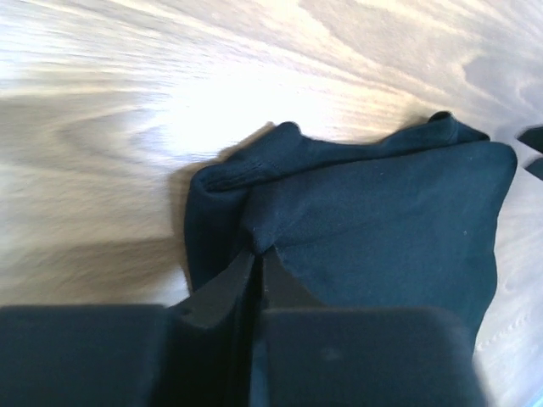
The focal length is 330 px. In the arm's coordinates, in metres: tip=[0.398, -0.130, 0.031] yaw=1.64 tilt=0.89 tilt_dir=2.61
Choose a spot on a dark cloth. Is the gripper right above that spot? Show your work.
Dark cloth: pixel (385, 224)
Going straight down, the gripper lands at: (238, 234)
Gap right in the image ≈ 0.104 m
Gap up in the image ≈ -0.008 m (as if seen from straight overhead; perspective puts the point's pixel above the landing spot)
Image right, in the arm's axes = (cos(yaw), sin(yaw)) = (cos(1.64), sin(1.64)) = (-0.069, 0.998)
Image up, in the arm's axes = (-sin(yaw), cos(yaw)) = (-0.998, -0.069)
Move = gap right · image right + gap up · image up = 0.104 · (-0.069, 0.998) + (-0.008) · (-0.998, -0.069) = (0.001, 0.104) m
Goal = tip + move = (0.398, -0.130) + (0.001, 0.104) = (0.399, -0.026) m
Distance to move = √(0.001² + 0.104²) = 0.104 m
Lined up (within 0.02 m)? 0.104 ≥ 0.02, so no
